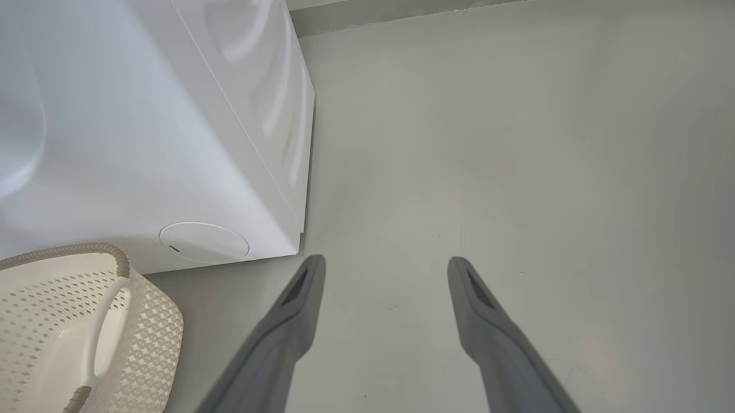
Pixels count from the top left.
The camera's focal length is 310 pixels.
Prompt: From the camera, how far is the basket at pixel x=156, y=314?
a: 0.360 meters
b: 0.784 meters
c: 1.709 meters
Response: a

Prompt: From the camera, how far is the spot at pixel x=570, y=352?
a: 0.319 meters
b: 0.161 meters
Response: a

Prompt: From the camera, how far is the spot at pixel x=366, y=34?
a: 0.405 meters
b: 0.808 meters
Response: b

